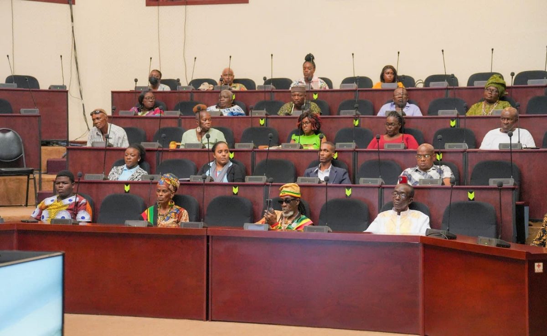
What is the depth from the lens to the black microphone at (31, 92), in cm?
775.8
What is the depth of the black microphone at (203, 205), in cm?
510.5
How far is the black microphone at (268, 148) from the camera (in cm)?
578.5
